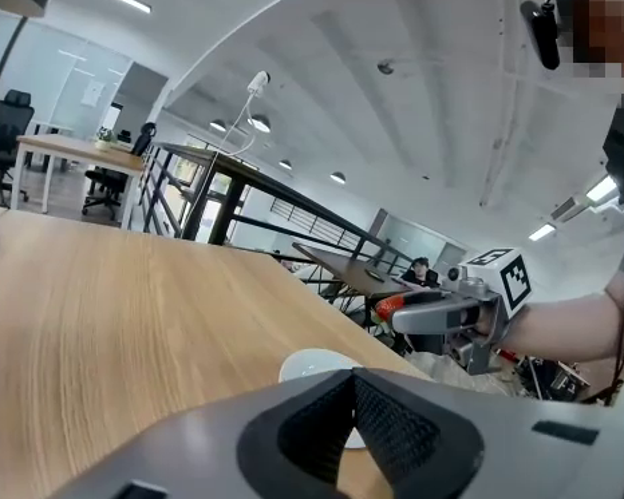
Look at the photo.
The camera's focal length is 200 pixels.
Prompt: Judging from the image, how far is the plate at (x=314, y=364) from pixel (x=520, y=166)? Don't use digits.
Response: four hundred forty-five centimetres

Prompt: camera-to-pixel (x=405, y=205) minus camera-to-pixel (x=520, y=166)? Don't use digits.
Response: three hundred fifty centimetres

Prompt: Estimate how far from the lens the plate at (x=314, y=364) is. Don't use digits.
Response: twenty-seven centimetres

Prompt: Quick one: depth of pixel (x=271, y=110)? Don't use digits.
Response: five hundred sixty-four centimetres

